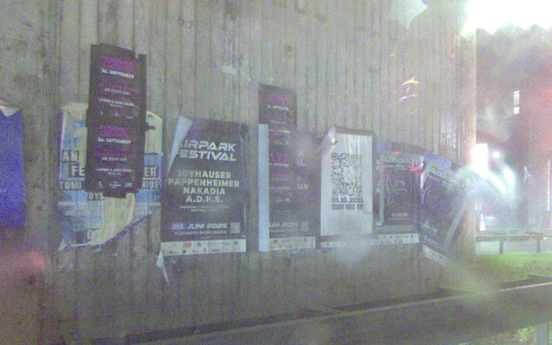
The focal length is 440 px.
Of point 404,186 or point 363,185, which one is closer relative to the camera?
point 363,185

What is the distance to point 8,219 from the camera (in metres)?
2.23

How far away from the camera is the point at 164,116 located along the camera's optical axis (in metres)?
2.70

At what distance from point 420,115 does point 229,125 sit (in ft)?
6.50

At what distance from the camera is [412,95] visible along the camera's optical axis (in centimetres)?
406

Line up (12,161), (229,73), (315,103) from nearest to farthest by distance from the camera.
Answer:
1. (12,161)
2. (229,73)
3. (315,103)

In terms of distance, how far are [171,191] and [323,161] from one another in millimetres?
1265

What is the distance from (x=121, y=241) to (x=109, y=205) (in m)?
0.21

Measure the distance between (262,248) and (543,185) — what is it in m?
40.9

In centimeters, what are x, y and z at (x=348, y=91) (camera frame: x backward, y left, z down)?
(-360, -57, -61)

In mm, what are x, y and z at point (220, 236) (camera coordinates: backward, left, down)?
(-2870, 363, 408)

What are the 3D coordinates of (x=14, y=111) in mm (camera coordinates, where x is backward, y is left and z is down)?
(-2289, 1371, -308)

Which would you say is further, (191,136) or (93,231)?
(191,136)

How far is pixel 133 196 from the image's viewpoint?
257 centimetres

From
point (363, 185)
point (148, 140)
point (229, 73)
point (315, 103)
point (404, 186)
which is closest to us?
point (148, 140)

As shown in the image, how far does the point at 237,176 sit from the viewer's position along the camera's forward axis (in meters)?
2.99

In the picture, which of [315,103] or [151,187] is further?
[315,103]

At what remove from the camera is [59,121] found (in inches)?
92.4

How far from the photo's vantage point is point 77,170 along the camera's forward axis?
7.92 feet

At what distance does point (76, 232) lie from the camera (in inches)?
94.1

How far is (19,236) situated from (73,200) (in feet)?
1.05

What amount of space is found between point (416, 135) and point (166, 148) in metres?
2.37

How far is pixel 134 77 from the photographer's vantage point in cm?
261
